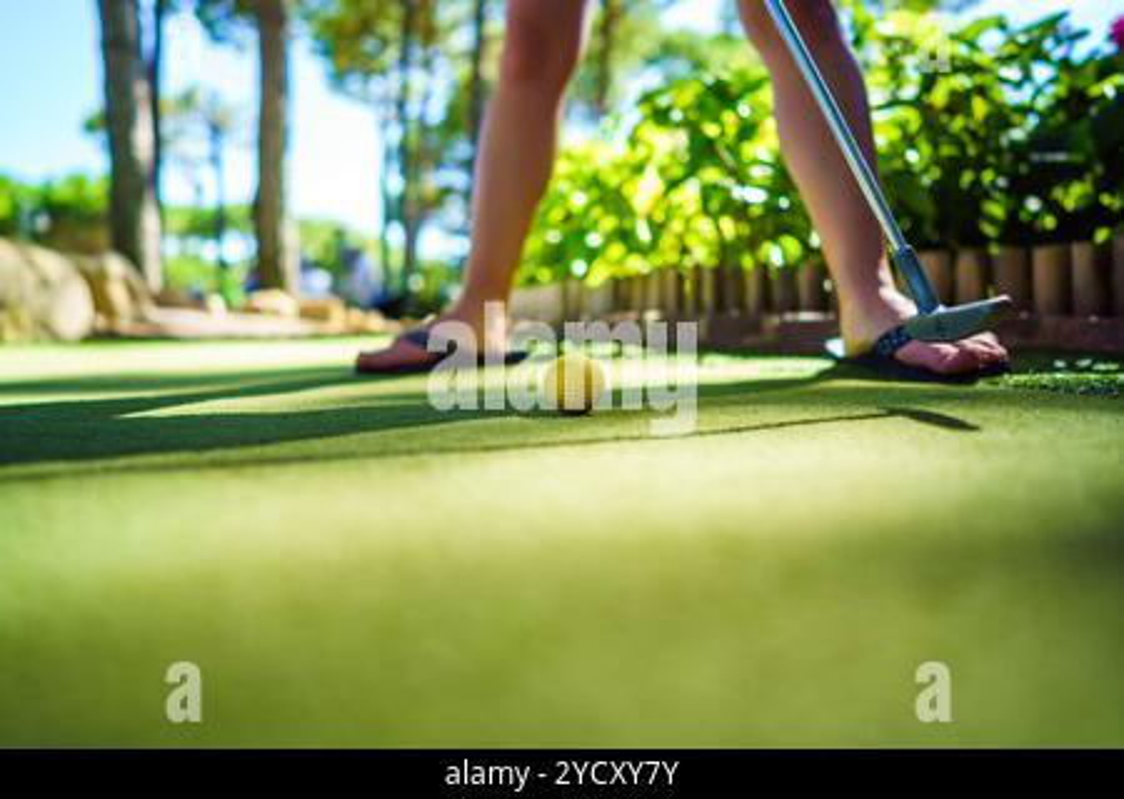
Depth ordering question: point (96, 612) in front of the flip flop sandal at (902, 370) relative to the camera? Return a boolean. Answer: true
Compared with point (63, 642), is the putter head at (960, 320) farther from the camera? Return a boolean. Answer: true
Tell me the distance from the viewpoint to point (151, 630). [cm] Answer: 111.3 centimetres.
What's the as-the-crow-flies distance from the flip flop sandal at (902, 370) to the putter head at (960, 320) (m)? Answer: Around 0.138 metres, point to point.
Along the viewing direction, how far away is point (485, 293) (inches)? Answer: Estimated at 86.5 inches.
